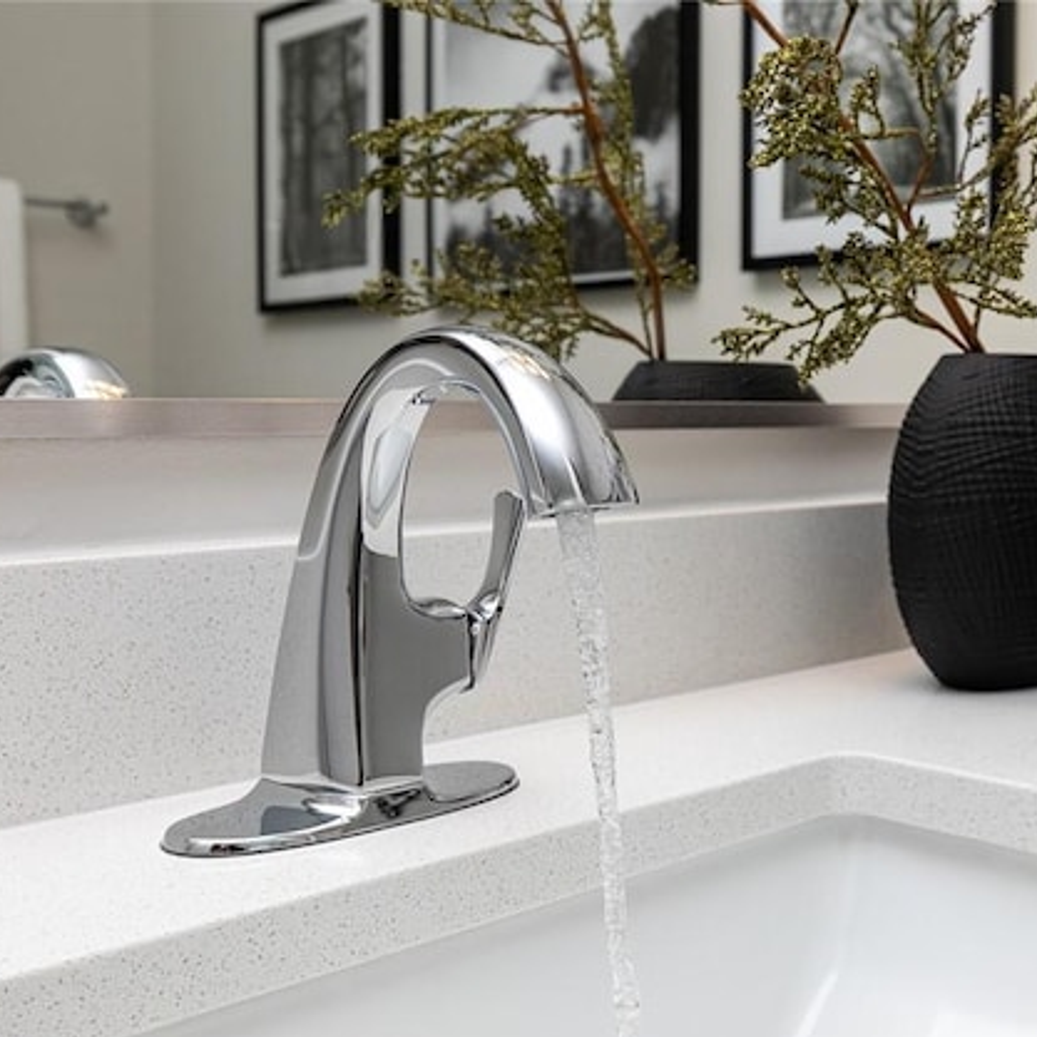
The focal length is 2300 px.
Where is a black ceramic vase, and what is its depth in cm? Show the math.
Position in the image: (1013, 518)
Edges: (998, 687), (1030, 356)
Span in pixels = sqrt((1030 - 998)**2 + (687 - 356)**2) = 333 px
Actual span ~ 18.8 cm
Distance = focal length * actual span / span in pixels = 2300 * 18.8 / 333 = 129.8 cm
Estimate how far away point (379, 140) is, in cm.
129.0
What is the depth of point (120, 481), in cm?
106.1
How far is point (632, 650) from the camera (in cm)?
124.9
